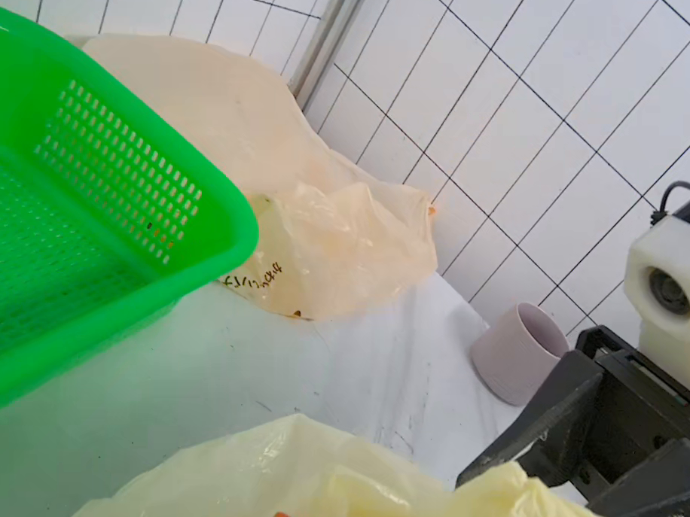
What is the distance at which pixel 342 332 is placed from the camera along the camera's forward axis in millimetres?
535

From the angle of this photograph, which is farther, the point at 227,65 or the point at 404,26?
the point at 404,26

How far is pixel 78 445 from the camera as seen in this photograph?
34.0cm

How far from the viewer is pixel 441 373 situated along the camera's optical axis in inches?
22.39

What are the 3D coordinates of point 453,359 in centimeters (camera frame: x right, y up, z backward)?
(13.7, -11.7, -60.1)

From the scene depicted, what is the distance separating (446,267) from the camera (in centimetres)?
79.5

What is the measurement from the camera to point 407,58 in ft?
2.491

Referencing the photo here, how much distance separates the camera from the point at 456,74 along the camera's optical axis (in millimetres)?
725

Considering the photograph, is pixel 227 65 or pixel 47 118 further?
pixel 227 65

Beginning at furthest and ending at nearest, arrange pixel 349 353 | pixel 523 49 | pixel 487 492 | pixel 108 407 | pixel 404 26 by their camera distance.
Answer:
pixel 404 26 → pixel 523 49 → pixel 349 353 → pixel 108 407 → pixel 487 492

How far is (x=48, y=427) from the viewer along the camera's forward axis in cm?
34.0

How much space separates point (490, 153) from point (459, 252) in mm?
148

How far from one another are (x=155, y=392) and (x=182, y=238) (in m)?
0.122

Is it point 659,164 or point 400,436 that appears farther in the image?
point 659,164

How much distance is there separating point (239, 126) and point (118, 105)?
0.668 ft

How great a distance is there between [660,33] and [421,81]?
32.0 centimetres

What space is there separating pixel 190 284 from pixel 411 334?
31.1 centimetres

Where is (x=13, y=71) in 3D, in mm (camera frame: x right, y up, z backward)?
(-246, 131, -460)

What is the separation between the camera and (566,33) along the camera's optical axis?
0.635 meters

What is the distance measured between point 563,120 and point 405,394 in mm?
410

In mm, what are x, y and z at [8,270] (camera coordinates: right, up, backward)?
(-226, -11, -405)

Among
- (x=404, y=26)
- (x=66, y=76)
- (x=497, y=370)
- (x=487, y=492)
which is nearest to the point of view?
(x=487, y=492)

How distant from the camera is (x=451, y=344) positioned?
62.0 cm
